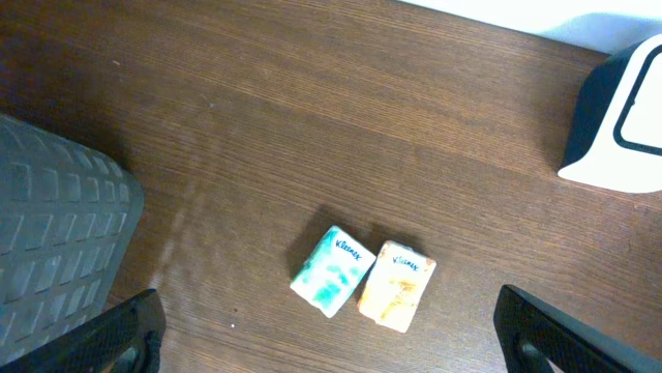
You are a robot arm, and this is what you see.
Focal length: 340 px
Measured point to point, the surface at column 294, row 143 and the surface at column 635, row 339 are 0.404m apart.
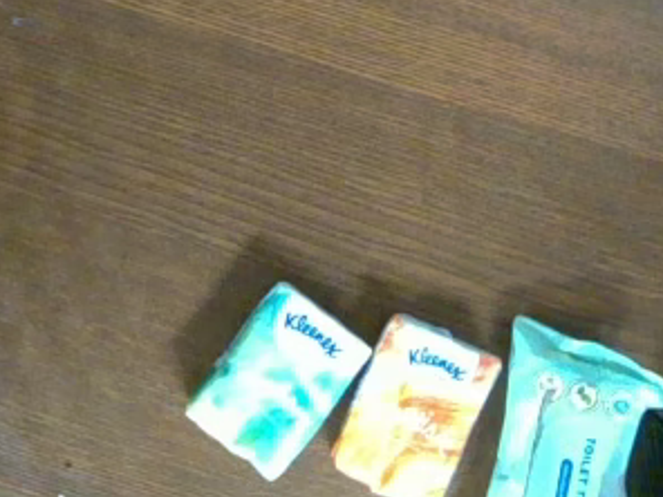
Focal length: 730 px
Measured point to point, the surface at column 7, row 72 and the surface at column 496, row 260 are 0.265m apart.
